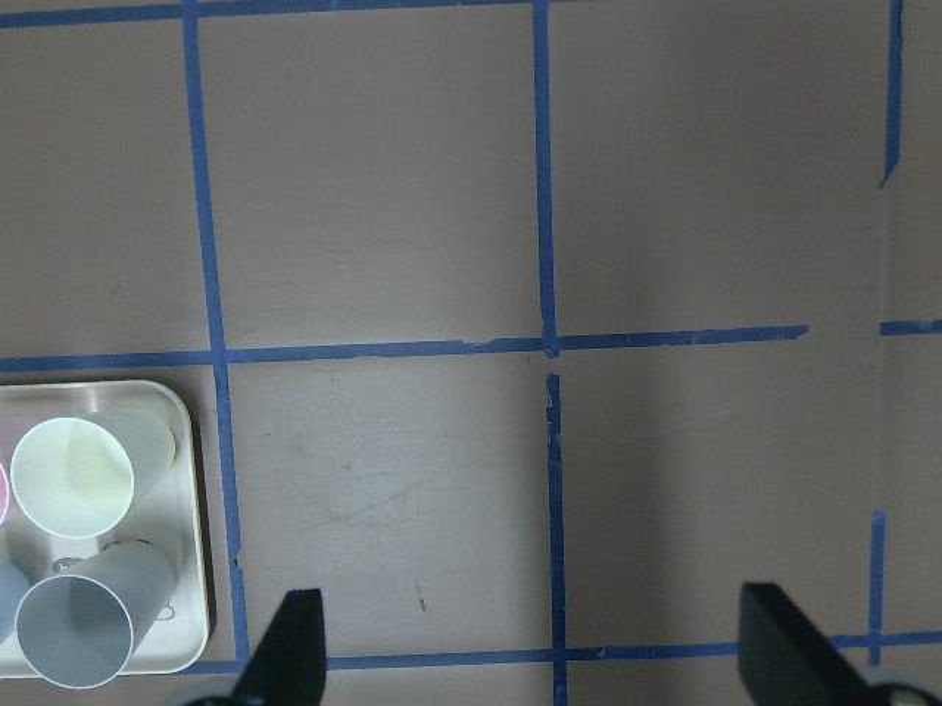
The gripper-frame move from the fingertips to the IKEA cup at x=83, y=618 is 277 millimeters left, 151 millimeters down and 284 millimeters forward.
